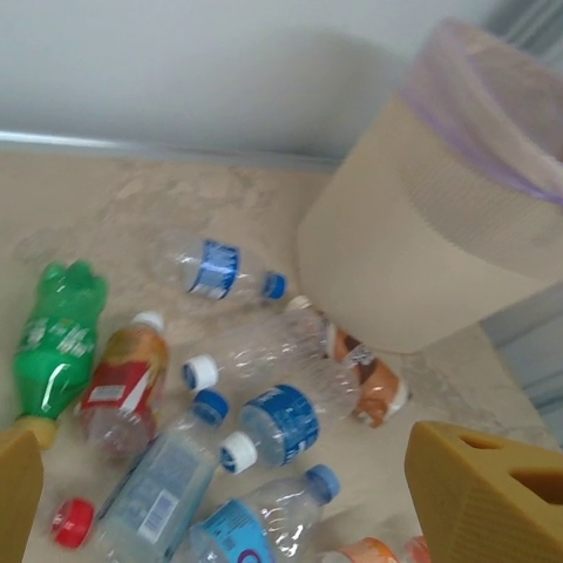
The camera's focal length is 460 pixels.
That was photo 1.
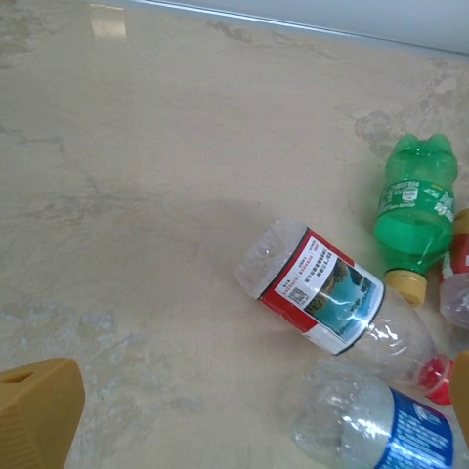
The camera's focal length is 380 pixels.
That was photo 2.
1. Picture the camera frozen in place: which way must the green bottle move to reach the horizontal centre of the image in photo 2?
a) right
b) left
b)
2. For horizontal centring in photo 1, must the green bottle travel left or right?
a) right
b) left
a)
